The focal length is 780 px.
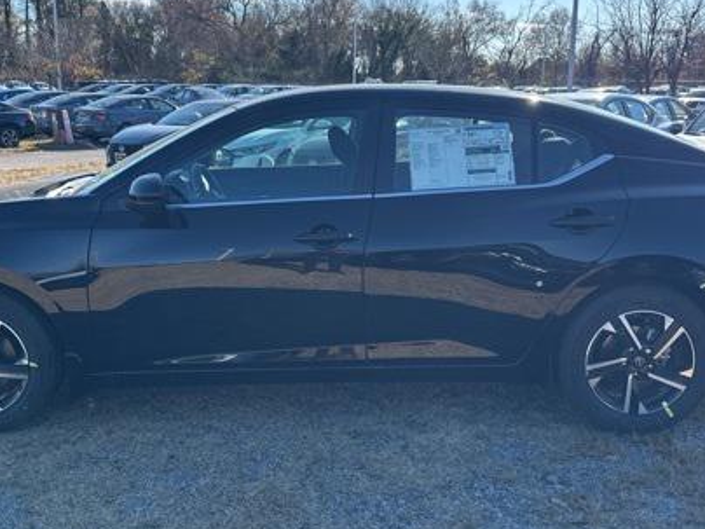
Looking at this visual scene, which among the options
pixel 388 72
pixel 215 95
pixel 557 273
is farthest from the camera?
pixel 388 72

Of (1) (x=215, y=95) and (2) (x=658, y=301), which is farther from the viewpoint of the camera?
(1) (x=215, y=95)

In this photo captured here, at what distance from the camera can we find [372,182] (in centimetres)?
366

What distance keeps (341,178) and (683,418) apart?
2030 millimetres

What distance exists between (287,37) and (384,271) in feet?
206

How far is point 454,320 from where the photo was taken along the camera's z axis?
3.70m

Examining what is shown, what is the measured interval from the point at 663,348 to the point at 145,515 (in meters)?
2.49

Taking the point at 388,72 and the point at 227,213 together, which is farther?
the point at 388,72

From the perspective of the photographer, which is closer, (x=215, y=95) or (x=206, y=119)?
(x=206, y=119)

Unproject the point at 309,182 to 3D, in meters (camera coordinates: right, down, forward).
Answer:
(-0.20, -0.39, 3.71)

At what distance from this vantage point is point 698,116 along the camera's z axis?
9.16m

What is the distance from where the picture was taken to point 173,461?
3.54 metres

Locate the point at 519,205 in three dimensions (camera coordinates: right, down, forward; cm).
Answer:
(77, -28, 366)

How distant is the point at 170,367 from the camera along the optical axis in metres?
3.70

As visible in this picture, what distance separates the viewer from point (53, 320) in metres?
3.63

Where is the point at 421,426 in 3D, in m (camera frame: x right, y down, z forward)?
(0.34, 0.80, 3.92)

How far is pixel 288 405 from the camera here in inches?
162

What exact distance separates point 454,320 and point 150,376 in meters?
1.46

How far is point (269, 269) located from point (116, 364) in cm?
87

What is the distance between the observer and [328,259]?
3.58 meters

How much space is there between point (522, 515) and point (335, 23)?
63208 millimetres

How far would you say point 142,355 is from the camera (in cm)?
367

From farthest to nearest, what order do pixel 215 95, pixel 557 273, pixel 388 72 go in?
1. pixel 388 72
2. pixel 215 95
3. pixel 557 273
